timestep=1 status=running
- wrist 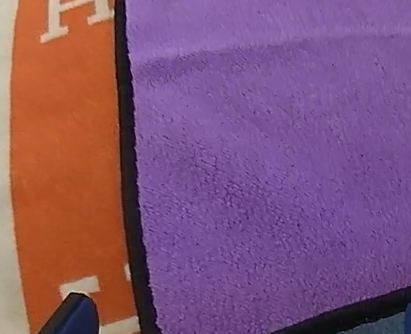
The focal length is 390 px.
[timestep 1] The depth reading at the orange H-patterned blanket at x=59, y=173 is 163 mm.
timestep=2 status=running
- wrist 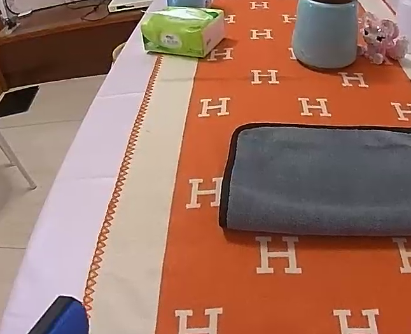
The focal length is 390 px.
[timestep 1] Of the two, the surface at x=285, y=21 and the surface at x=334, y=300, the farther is the surface at x=285, y=21.
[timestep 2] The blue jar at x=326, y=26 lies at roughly 592 mm from the camera.
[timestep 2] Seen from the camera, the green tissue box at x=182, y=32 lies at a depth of 691 mm.
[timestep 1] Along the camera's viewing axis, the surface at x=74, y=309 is 98 mm out.
